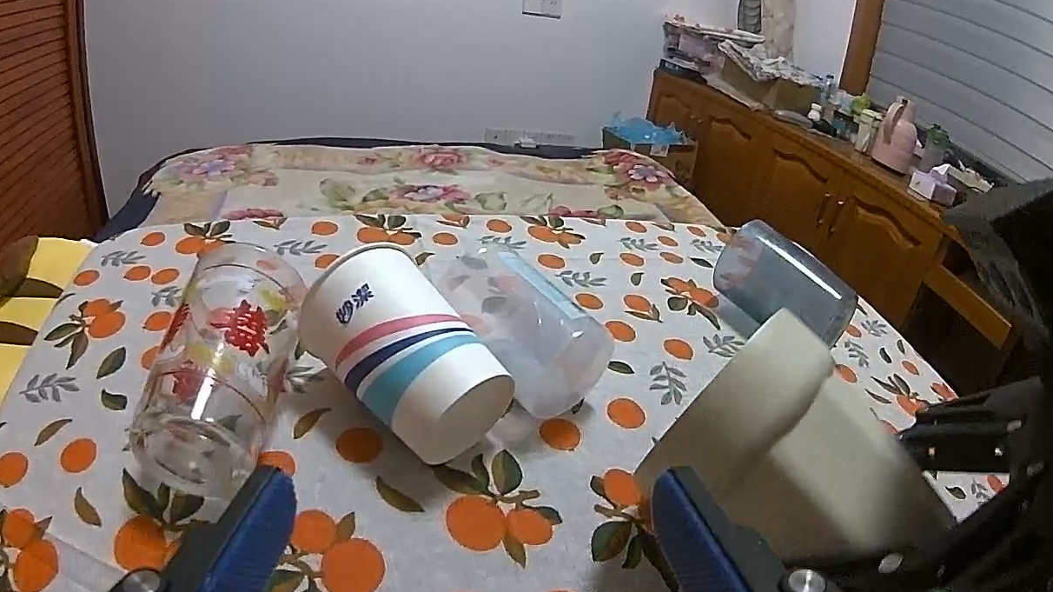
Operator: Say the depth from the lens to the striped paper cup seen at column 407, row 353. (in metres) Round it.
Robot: Approximately 0.21 m
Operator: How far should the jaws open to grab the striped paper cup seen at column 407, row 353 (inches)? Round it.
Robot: Approximately 2 in
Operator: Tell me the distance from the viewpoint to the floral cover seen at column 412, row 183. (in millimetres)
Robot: Approximately 1185 mm
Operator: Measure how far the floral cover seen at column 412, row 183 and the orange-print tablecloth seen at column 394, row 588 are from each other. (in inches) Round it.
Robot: Approximately 43 in
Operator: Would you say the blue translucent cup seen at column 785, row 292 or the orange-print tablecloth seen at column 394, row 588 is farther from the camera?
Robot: The blue translucent cup
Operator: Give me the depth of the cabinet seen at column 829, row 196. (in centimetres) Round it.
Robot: Approximately 136 cm
